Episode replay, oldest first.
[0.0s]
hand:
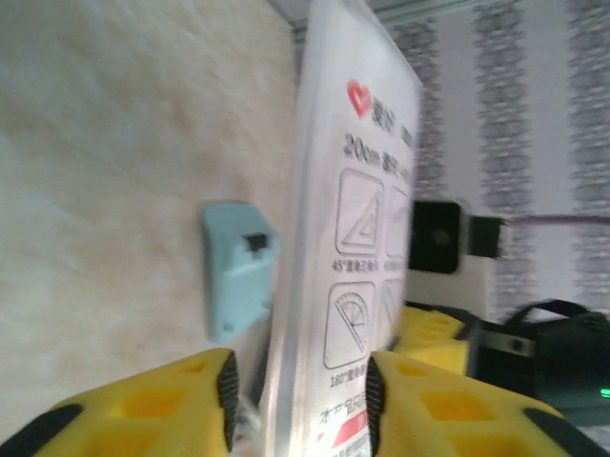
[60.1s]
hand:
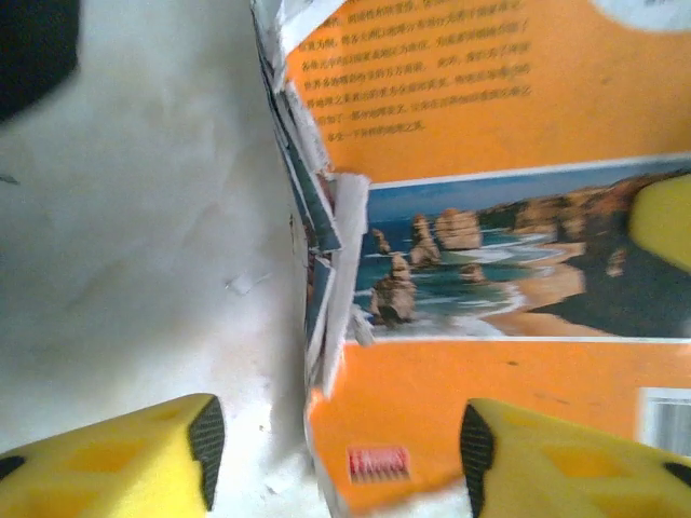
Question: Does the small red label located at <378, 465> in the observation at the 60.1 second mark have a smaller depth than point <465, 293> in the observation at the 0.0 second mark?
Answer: Yes

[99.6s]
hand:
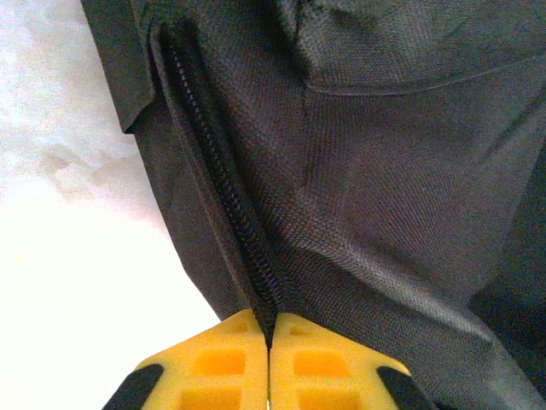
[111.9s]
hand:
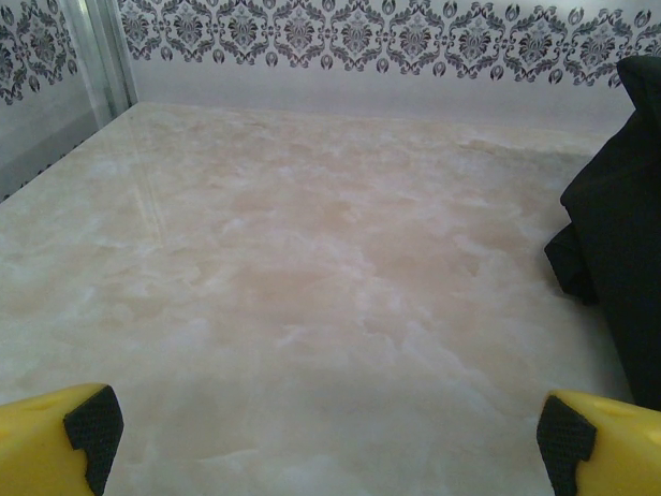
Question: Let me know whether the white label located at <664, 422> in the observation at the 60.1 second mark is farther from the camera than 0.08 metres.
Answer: Yes

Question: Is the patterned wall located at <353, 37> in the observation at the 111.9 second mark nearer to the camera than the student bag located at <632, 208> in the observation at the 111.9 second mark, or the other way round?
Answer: student bag

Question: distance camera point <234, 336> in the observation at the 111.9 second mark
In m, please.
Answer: 0.209

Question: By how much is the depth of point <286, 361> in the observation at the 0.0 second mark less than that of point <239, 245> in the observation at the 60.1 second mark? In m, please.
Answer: 0.062

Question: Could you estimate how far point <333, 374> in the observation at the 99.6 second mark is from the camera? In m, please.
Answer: 0.071

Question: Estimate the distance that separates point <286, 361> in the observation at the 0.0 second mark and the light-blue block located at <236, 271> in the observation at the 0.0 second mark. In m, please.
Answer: 0.309

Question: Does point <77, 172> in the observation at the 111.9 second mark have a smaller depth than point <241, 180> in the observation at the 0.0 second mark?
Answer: Yes

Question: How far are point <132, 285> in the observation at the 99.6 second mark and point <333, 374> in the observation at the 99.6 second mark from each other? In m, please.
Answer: 0.149

